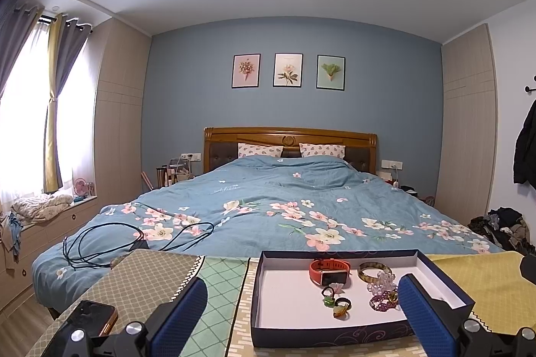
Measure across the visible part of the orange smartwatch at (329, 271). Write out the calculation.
Physical size ≈ 6.4 cm
Edge pixels: (309, 273), (349, 271)
Apparent size = √((349 − 309)² + (273 − 271)²) = 40 px
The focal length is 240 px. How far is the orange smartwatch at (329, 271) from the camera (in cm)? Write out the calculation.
Depth = focal length × physical size ÷ apparent size = 240 × 6.4 ÷ 40 = 38.4 cm
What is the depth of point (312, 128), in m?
2.360
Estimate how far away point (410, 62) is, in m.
2.132
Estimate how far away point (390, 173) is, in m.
2.496
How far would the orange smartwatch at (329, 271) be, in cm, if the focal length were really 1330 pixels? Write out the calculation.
Depth = focal length × physical size ÷ apparent size = 1330 × 6.4 ÷ 40 = 212.8 cm
